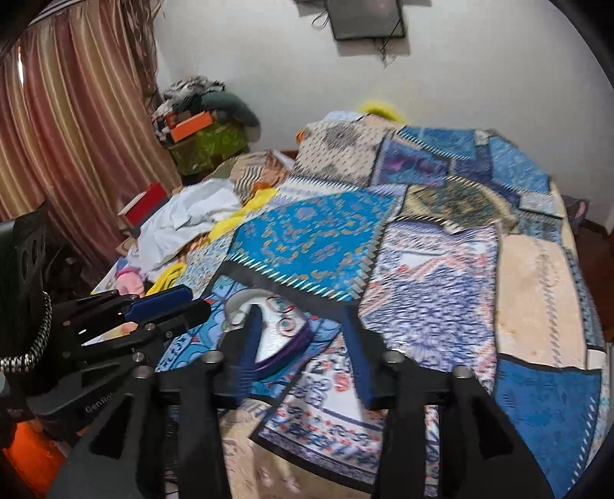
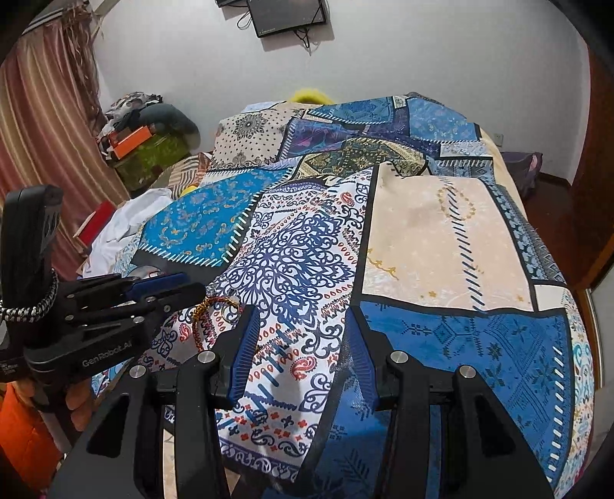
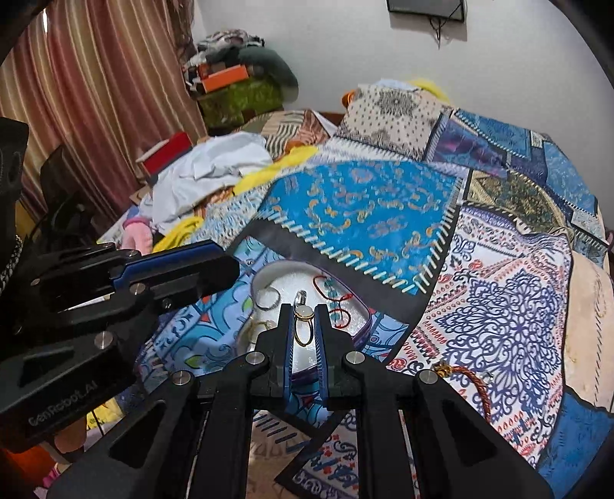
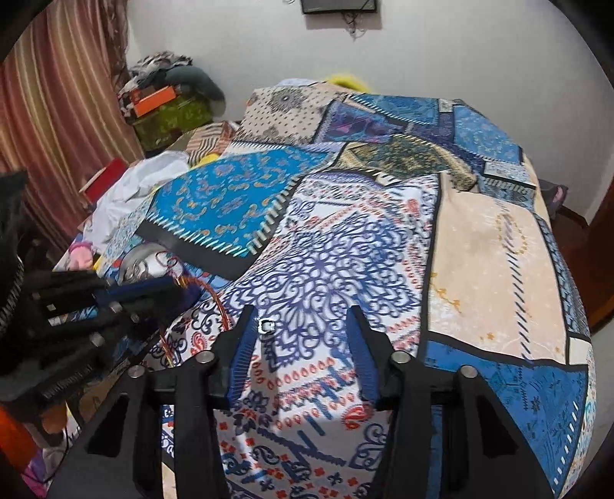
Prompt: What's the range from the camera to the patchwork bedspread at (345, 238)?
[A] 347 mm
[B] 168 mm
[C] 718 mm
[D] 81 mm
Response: [B] 168 mm

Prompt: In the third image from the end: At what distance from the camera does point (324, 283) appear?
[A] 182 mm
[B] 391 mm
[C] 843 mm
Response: [A] 182 mm

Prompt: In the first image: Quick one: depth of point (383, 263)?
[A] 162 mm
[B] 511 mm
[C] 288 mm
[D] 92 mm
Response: [C] 288 mm

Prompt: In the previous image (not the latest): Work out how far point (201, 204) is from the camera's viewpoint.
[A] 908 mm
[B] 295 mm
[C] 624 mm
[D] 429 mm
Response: [C] 624 mm

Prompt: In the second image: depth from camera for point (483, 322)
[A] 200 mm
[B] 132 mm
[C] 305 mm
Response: [B] 132 mm

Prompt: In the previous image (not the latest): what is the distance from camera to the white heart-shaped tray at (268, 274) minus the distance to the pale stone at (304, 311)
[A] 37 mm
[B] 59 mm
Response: [B] 59 mm

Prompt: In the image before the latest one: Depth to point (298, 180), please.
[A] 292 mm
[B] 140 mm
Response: [A] 292 mm

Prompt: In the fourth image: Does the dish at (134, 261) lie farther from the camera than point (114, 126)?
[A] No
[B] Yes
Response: [A] No

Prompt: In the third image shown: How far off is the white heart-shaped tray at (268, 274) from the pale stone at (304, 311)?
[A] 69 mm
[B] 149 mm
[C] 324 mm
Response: [A] 69 mm

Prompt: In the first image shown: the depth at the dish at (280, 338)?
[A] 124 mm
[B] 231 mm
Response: [B] 231 mm

